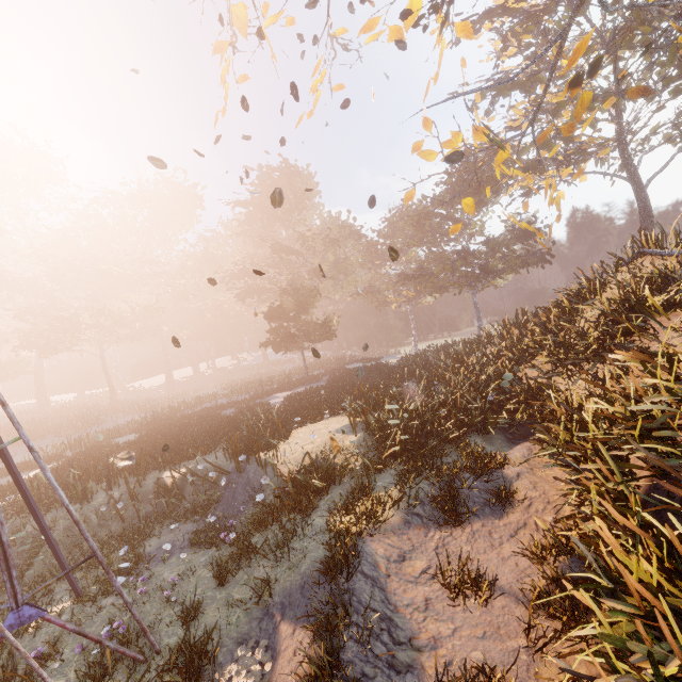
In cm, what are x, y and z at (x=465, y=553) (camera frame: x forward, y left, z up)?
(685, -249, -427)

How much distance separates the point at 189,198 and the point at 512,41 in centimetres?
4992

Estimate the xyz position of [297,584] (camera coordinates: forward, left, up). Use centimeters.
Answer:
(653, 83, -466)

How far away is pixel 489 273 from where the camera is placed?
34500 mm

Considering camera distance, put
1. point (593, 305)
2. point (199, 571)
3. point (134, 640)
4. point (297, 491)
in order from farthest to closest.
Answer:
point (593, 305) > point (297, 491) > point (199, 571) > point (134, 640)

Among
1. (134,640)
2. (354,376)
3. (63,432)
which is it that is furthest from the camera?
(63,432)

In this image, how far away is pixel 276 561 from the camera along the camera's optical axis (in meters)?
7.16

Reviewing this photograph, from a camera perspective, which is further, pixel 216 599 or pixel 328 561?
pixel 216 599

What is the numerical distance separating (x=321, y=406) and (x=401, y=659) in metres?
12.7

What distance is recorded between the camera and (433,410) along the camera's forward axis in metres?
12.2

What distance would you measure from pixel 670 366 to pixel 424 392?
320 inches

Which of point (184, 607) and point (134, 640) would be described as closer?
point (134, 640)

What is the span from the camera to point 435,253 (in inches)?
1447

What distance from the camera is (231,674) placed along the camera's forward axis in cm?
534

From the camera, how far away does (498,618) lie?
526 cm

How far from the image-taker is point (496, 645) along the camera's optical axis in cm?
485

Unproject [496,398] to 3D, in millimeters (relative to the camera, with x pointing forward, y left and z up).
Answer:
(11953, -5435, -1998)

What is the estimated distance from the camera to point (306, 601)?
6062 mm

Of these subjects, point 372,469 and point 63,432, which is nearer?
point 372,469

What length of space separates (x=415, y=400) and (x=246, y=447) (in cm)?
637

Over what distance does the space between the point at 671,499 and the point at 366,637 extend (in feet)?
15.9

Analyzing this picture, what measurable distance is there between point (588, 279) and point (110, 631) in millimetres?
16386

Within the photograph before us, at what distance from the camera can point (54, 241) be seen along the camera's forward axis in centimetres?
4897
